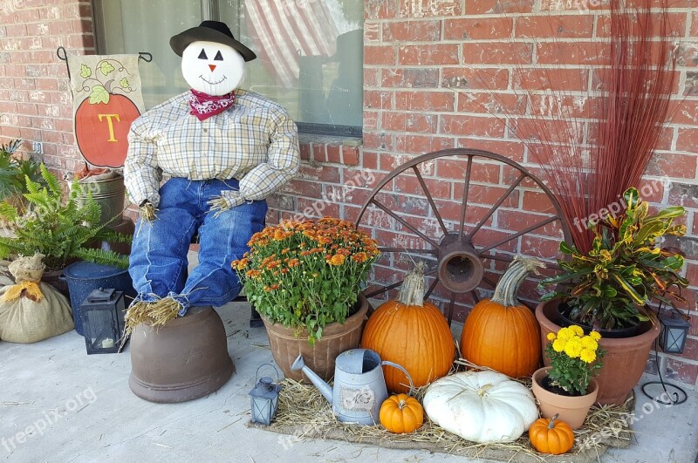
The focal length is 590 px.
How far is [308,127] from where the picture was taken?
3072 mm

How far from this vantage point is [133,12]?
3.68 meters

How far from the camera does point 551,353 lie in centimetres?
189

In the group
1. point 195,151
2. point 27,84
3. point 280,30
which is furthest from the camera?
point 27,84

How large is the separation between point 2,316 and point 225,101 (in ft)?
4.63

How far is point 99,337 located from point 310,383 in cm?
100

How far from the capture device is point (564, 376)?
1854mm

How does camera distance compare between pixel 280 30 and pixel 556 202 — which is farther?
pixel 280 30

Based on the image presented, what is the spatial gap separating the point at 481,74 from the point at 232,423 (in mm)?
1621

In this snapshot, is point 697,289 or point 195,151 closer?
point 697,289

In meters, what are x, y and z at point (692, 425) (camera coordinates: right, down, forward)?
(1.16, 0.66, 1.99)

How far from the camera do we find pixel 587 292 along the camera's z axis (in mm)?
1989

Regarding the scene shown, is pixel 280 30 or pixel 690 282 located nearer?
pixel 690 282

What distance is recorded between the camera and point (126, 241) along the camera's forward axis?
9.64ft

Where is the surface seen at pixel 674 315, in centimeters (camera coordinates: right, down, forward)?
(117, 30, 211)

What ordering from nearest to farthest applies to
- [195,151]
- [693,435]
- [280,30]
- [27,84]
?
[693,435] < [195,151] < [280,30] < [27,84]

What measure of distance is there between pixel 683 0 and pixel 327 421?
1.83 metres

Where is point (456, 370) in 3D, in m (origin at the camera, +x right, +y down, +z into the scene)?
(0.41, 0.53, 2.26)

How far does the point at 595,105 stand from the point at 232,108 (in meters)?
1.46

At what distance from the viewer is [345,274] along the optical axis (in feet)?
6.93

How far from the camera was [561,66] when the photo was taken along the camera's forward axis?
216 cm

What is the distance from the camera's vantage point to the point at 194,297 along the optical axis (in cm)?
214

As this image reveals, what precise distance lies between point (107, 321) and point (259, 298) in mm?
873
